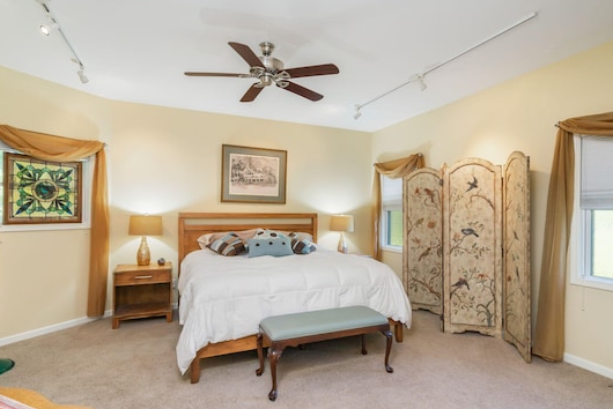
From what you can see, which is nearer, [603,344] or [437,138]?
[603,344]

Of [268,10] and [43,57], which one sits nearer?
[268,10]

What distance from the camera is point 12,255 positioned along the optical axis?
3.49 m

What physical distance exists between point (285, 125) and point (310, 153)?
24.1 inches

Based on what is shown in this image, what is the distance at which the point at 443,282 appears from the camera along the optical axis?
12.2 feet

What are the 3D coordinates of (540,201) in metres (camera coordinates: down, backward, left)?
(-0.03, -3.22, -2.37)

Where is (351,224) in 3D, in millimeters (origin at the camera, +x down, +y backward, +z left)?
(337, -5302, -735)

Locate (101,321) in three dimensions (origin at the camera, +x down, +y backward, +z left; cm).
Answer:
(144, -405, 249)

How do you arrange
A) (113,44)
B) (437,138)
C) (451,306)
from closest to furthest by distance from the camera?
(113,44)
(451,306)
(437,138)

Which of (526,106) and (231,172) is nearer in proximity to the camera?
(526,106)

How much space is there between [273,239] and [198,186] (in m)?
1.54

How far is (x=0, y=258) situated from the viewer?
11.2ft

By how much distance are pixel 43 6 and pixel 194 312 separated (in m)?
2.43

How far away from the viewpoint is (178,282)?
165 inches

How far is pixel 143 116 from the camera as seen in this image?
4535 millimetres

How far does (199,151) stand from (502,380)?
14.6 ft

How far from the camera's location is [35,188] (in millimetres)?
3740

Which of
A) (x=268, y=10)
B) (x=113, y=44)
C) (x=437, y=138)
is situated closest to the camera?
(x=268, y=10)

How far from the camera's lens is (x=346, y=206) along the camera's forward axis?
5771 mm

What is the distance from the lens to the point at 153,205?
15.0 ft

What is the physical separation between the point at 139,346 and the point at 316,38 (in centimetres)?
337

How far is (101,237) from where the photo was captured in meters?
4.10

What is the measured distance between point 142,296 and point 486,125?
4.83 m
